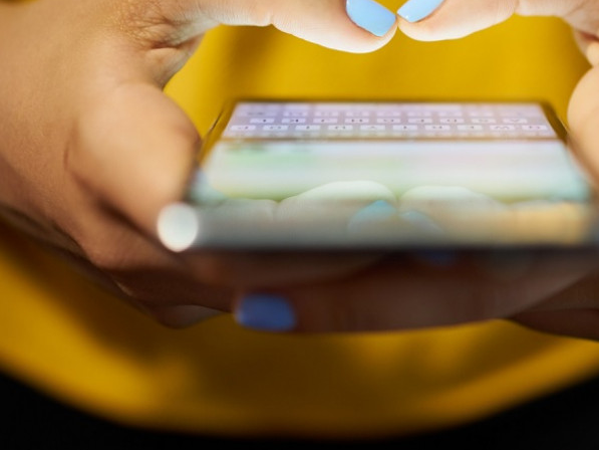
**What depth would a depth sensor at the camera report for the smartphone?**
15.1cm

